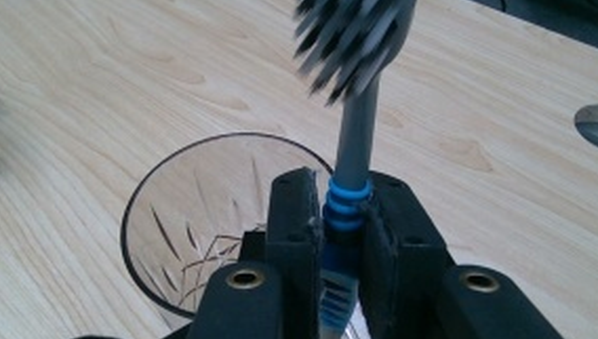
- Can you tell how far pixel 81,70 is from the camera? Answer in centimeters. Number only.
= 38.0
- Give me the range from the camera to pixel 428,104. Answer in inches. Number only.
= 13.3
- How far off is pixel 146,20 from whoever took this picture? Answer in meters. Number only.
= 0.424
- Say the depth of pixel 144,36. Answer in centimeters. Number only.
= 40.8
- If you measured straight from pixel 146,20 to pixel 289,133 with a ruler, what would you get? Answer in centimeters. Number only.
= 20.0
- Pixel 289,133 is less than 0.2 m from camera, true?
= No
